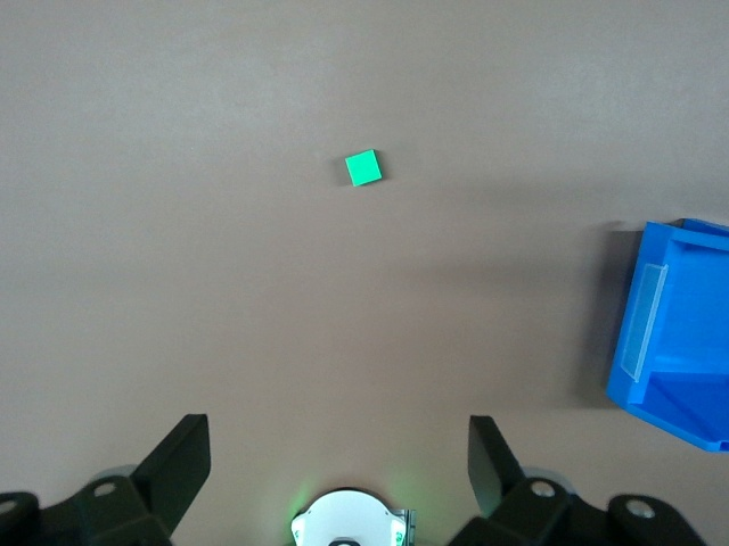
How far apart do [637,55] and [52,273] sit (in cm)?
79.9

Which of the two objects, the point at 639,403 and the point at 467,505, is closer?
the point at 639,403

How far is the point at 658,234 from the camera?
51.7 cm

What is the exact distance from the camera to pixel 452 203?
56.5 centimetres

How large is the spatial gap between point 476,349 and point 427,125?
312 mm

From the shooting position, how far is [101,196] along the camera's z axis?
575mm

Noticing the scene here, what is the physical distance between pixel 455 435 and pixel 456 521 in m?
0.167

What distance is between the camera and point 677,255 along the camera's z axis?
50.7 cm

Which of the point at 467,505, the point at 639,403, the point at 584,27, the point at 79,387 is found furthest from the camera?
the point at 467,505

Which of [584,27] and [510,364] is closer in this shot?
[584,27]

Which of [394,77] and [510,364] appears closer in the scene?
[394,77]

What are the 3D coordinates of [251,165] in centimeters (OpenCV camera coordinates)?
(-14.7, -14.3, 55.9)

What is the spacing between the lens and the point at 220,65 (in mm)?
524

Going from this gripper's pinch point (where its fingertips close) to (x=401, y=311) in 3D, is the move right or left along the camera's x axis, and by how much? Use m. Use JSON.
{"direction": "right", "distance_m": 0.058}

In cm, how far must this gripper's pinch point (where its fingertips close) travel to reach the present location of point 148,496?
6.9

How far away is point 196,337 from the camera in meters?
0.632

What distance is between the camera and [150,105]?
54.0cm

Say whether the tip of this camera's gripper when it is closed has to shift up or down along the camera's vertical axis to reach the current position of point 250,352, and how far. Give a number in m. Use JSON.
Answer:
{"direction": "down", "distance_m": 0.045}

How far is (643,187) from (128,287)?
69.6 cm

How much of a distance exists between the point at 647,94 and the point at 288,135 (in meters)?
0.434

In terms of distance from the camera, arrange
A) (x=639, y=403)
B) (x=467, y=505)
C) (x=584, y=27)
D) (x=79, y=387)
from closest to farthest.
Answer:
(x=584, y=27) → (x=639, y=403) → (x=79, y=387) → (x=467, y=505)

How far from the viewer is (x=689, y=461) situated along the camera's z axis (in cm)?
67.3

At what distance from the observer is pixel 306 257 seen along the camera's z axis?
592 mm

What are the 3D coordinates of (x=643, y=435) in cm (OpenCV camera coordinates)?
(41.7, 23.8, 66.1)

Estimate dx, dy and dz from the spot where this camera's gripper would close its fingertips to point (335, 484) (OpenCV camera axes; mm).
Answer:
(-40, 267, 535)

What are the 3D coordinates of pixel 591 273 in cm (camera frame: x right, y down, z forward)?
(30.0, -0.6, 58.7)

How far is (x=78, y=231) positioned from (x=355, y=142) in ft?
1.290
